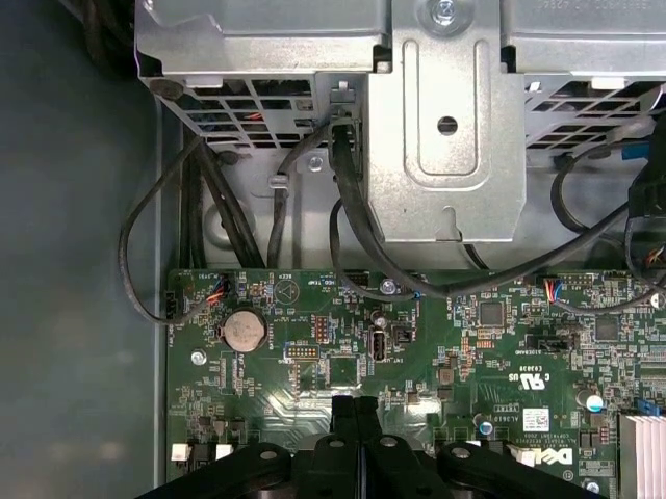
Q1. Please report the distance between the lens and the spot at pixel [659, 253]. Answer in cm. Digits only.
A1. 20.2

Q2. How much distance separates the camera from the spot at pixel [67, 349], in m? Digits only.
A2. 0.134

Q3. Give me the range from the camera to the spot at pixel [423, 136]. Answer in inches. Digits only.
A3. 4.9

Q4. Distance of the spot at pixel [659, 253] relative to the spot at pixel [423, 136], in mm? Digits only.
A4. 159

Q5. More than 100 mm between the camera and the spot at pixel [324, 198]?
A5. yes

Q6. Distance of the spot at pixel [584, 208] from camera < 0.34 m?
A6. yes

